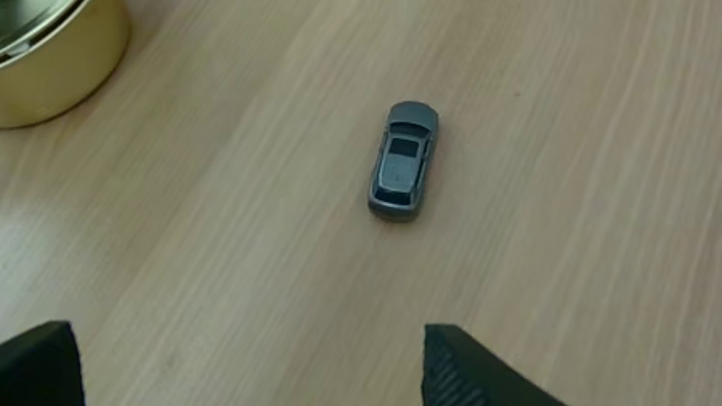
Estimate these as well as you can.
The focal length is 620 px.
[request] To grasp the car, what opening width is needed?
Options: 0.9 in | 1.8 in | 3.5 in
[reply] 0.9 in
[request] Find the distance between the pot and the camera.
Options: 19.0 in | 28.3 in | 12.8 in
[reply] 12.8 in
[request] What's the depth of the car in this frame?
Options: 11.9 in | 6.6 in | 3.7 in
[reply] 11.9 in
